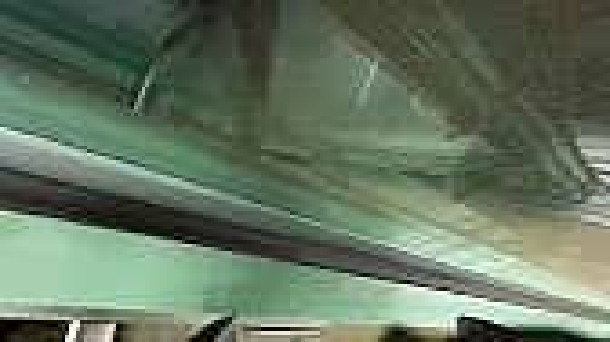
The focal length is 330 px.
> Which sits in front relative to the camera, the point at 332,296 or the point at 92,274?
Options: the point at 92,274 | the point at 332,296
the point at 92,274
> From this vantage point, how far off is the point at 553,45?
Options: 23mm | 12mm | 45mm | 88mm
88mm
> Say the depth of the point at 226,252.
Options: 193mm | 133mm | 280mm
133mm
> Depth reading at the point at 30,278?
Options: 50mm | 26mm | 98mm
98mm
> Give me the depth of the point at 92,132.
Options: 56mm | 107mm
107mm
> From this vantage point, how far off is the point at 248,201?
Options: 142mm | 99mm
142mm
